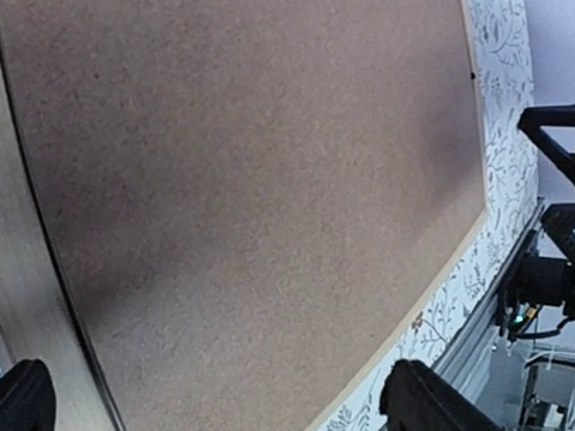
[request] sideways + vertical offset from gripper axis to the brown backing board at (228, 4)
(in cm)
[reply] right by 0.2 cm, then up by 6.4 cm
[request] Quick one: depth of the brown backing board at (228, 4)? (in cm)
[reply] 14.6 cm
